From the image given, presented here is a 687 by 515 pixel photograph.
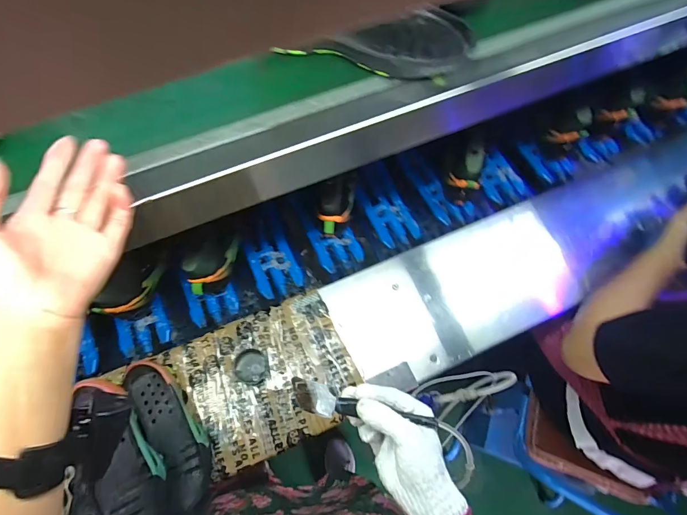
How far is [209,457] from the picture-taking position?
59.4 centimetres

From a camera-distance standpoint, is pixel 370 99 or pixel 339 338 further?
pixel 339 338

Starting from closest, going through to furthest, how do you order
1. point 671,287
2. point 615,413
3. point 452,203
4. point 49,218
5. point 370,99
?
point 49,218
point 370,99
point 615,413
point 452,203
point 671,287

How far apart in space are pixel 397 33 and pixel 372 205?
430 millimetres

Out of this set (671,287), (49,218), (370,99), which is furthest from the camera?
(671,287)

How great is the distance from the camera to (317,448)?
1.241 metres

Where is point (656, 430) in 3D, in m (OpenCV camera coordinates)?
(0.488, 0.271, 0.602)

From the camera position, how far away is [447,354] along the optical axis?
2.309 feet

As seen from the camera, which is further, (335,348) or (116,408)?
(335,348)

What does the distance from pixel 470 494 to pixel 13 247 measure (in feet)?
5.237

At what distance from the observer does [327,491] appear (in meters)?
0.774

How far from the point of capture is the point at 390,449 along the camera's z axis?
0.411 metres

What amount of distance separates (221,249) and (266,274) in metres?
0.117

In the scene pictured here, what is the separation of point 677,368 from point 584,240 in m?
1.100

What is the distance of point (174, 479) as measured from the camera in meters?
0.578

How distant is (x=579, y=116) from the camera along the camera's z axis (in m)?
0.826

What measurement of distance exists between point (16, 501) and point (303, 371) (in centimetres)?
44.6

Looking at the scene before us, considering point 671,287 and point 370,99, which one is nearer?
point 370,99

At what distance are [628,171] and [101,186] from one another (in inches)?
59.54

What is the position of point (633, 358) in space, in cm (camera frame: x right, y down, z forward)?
(46.6, 16.3, 62.0)

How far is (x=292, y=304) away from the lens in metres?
0.708

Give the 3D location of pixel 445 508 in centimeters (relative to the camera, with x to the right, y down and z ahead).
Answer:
(10.1, 25.0, 37.4)

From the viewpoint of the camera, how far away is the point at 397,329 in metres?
0.728
